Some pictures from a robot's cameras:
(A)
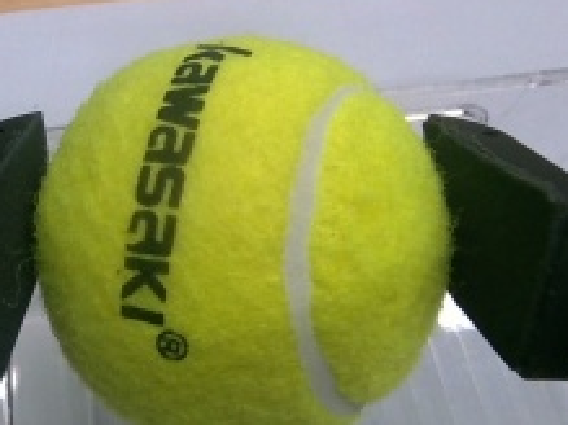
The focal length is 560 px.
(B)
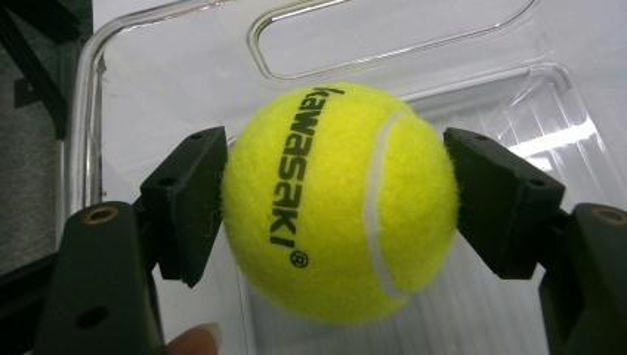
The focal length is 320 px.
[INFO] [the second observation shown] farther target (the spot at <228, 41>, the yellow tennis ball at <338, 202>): The spot at <228, 41>
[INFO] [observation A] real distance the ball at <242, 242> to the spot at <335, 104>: 1 inch
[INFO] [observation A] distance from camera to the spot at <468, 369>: 7 inches
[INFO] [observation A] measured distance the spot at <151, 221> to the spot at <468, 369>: 6 inches
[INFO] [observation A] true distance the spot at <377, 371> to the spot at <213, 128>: 2 inches
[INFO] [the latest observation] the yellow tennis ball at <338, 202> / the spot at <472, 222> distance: 2 inches
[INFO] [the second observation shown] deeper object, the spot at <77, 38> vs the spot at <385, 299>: The spot at <77, 38>
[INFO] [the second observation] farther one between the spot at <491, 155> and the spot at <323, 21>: The spot at <323, 21>
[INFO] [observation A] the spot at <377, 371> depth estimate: 3 inches
